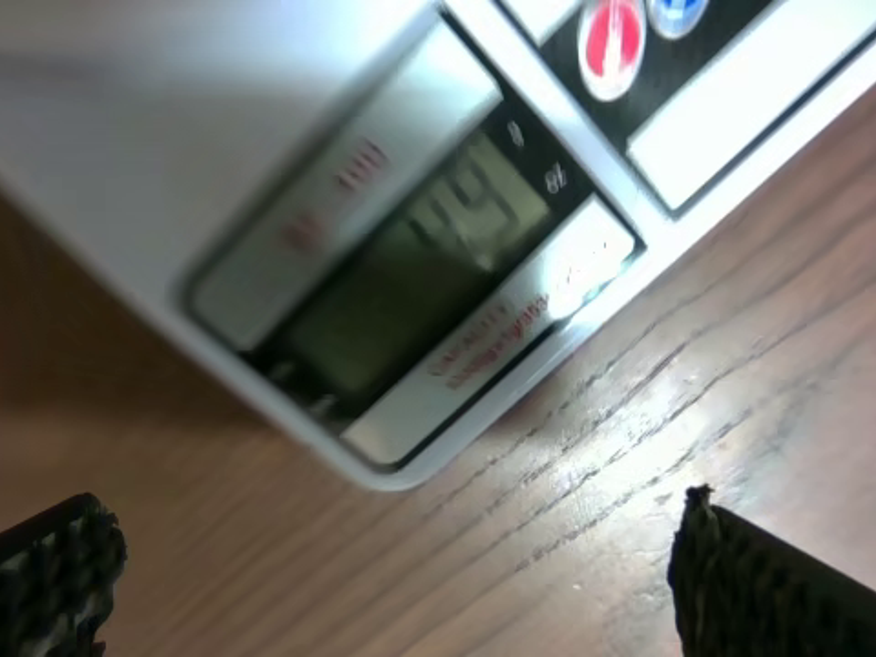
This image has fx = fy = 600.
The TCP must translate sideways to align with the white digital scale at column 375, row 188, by four millimetres to the left.
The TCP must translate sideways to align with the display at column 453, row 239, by ten millimetres to the right.
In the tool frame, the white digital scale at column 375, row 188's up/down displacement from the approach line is forty-nine millimetres up.
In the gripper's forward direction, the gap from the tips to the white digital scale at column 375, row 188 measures thirty-two millimetres.
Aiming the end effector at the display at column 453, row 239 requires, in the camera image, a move up.
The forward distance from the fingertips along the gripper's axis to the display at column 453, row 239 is thirty-two millimetres.
